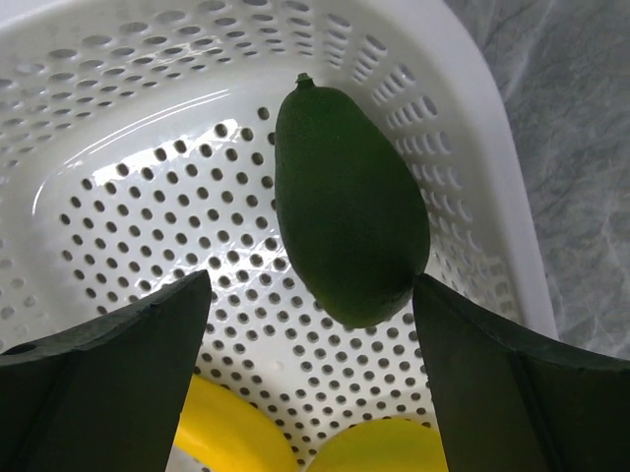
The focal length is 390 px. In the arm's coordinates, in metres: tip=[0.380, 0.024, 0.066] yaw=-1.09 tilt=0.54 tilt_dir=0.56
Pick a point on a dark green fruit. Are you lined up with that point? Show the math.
Dark green fruit: at (352, 220)
Spot straight below the gripper: (308, 281)
Gap right in the picture: about 0.016 m
Gap up in the picture: about 0.027 m
Picture right, in the arm's axes = (cos(yaw), sin(yaw)) = (cos(-1.09), sin(-1.09)) = (0.462, -0.887)
Picture up, in the arm's axes = (-sin(yaw), cos(yaw)) = (0.887, 0.462)
Move = gap right * picture right + gap up * picture up = 0.016 * (0.462, -0.887) + 0.027 * (0.887, 0.462) = (0.031, -0.002) m
Target = tip + move = (0.380, 0.024) + (0.031, -0.002) = (0.411, 0.022) m
Length of the move = sqrt(0.031^2 + (-0.002)^2) = 0.031 m
Lined up (within 0.02 m)? 0.031 >= 0.02, so no
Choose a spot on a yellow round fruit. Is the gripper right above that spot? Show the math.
Yellow round fruit: at (397, 444)
Spot straight below the gripper: (308, 281)
Gap right in the picture: about 0.045 m
Gap up in the picture: about -0.117 m
Picture right, in the arm's axes = (cos(yaw), sin(yaw)) = (cos(-1.09), sin(-1.09)) = (0.462, -0.887)
Picture up, in the arm's axes = (-sin(yaw), cos(yaw)) = (0.887, 0.462)
Move = gap right * picture right + gap up * picture up = 0.045 * (0.462, -0.887) + (-0.117) * (0.887, 0.462) = (-0.083, -0.094) m
Target = tip + move = (0.380, 0.024) + (-0.083, -0.094) = (0.297, -0.070) m
Length of the move = sqrt((-0.083)^2 + (-0.094)^2) = 0.125 m
Lined up (within 0.02 m)? 0.125 >= 0.02, so no
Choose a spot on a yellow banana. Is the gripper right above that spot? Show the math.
Yellow banana: at (223, 432)
Spot straight below the gripper: (308, 281)
Gap right in the picture: about -0.049 m
Gap up in the picture: about -0.100 m
Picture right, in the arm's axes = (cos(yaw), sin(yaw)) = (cos(-1.09), sin(-1.09)) = (0.462, -0.887)
Picture up, in the arm's axes = (-sin(yaw), cos(yaw)) = (0.887, 0.462)
Move = gap right * picture right + gap up * picture up = -0.049 * (0.462, -0.887) + (-0.100) * (0.887, 0.462) = (-0.111, -0.003) m
Target = tip + move = (0.380, 0.024) + (-0.111, -0.003) = (0.269, 0.021) m
Length of the move = sqrt((-0.111)^2 + (-0.003)^2) = 0.111 m
Lined up (within 0.02 m)? 0.111 >= 0.02, so no
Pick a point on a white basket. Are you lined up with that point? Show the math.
White basket: at (123, 92)
Spot straight below the gripper: (308, 281)
Gap right in the picture: about -0.077 m
Gap up in the picture: about 0.069 m
Picture right, in the arm's axes = (cos(yaw), sin(yaw)) = (cos(-1.09), sin(-1.09)) = (0.462, -0.887)
Picture up, in the arm's axes = (-sin(yaw), cos(yaw)) = (0.887, 0.462)
Move = gap right * picture right + gap up * picture up = -0.077 * (0.462, -0.887) + 0.069 * (0.887, 0.462) = (0.026, 0.100) m
Target = tip + move = (0.380, 0.024) + (0.026, 0.100) = (0.406, 0.124) m
Length of the move = sqrt(0.026^2 + 0.100^2) = 0.103 m
Lined up (within 0.02 m)? 0.103 >= 0.02, so no
